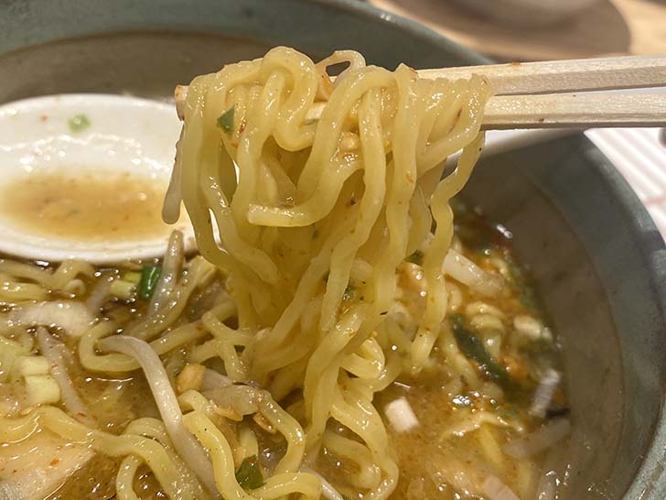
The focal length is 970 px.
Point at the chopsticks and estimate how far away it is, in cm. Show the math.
Pixel: (571, 105)
Endpoints: (419, 74), (664, 94)
Size in pixels = √((664 - 419)² + (94 - 74)²) = 246 px
Physical size ≈ 6.8 cm
Depth = focal length · physical size / size in pixels = 970 · 6.8 / 246 = 26.8 cm
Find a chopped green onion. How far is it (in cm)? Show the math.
Pixel: (477, 351)
Endpoints: (449, 317), (503, 381)
Size in pixels = √((503 - 449)² + (381 - 317)²) = 84 px
Physical size ≈ 2.9 cm
Depth = focal length · physical size / size in pixels = 970 · 2.9 / 84 = 33.5 cm
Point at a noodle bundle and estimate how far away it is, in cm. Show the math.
Pixel: (326, 220)
Endpoints: (322, 62), (370, 494)
Size in pixels = √((370 - 322)² + (494 - 62)²) = 435 px
Physical size ≈ 11.7 cm
Depth = focal length · physical size / size in pixels = 970 · 11.7 / 435 = 26.1 cm
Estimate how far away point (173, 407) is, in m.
0.29
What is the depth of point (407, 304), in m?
0.34
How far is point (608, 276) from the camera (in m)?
0.31
